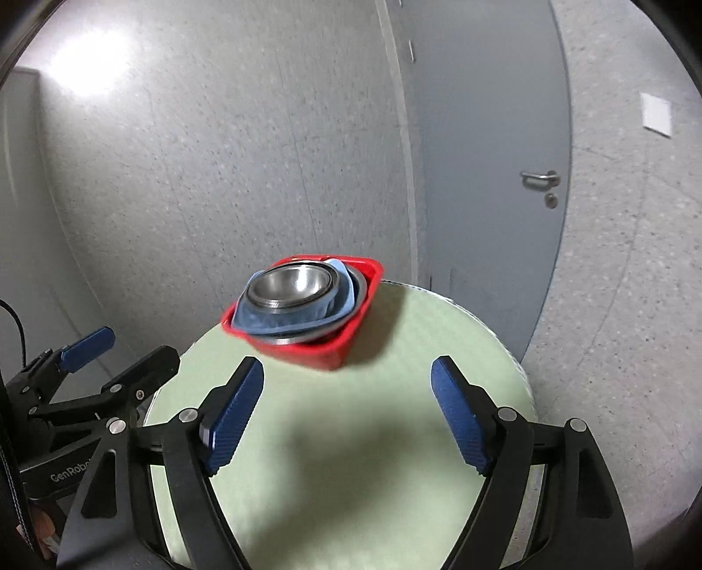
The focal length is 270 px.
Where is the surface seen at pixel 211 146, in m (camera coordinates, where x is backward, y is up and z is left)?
(-1.001, 0.647, 0.604)

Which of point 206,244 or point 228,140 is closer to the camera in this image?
point 228,140

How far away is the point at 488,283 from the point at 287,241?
103.2 centimetres

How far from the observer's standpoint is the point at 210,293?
1378mm

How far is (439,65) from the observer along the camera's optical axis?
32.95 inches

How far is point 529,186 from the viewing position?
0.74 meters

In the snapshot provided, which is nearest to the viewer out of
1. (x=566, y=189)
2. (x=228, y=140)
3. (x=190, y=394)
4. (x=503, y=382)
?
(x=503, y=382)

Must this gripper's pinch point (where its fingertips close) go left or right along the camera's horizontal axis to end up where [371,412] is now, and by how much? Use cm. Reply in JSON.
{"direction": "right", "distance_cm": 3.4}

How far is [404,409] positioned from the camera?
12.46 inches

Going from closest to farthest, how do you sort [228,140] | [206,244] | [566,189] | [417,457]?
[417,457], [566,189], [228,140], [206,244]

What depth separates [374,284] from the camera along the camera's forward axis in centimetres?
41.1

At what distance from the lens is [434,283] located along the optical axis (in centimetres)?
167.4

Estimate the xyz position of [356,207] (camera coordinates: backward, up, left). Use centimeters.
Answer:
(-142.5, 44.2, -6.0)

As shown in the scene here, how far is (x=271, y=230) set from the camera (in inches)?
52.38

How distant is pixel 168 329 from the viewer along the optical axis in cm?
138.2

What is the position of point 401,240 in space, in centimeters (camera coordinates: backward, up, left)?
(-163.6, 29.6, -34.7)

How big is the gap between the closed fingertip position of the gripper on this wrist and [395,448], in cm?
21.8

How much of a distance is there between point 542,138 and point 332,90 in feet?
3.13

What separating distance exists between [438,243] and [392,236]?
27.9cm

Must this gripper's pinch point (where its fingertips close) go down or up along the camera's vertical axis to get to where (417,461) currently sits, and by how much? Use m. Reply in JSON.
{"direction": "down", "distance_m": 0.160}

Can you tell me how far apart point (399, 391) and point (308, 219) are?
1.17 metres

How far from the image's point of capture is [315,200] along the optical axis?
132.7cm

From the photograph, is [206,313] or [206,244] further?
[206,313]

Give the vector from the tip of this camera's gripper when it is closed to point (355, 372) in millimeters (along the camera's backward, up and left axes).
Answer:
(-253, -85, -14)

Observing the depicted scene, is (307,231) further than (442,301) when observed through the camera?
Yes

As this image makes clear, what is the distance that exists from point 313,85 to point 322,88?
44 millimetres

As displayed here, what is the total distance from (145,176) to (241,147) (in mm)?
488
